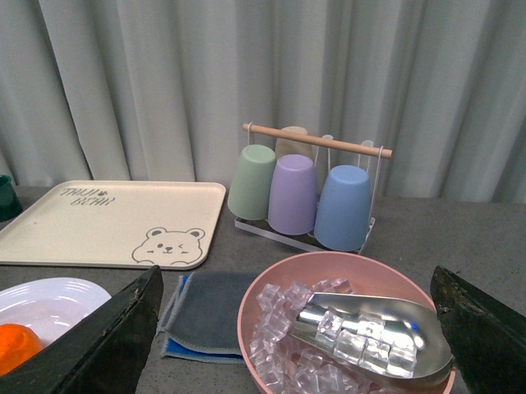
Input: Is less or more of the orange at pixel x=20, y=344 found on the photo's left half than on its right half?
Output: more
Input: Would it be wrong to say the gripper is to the right of the orange at pixel x=20, y=344 in the wrist camera image?
Output: no
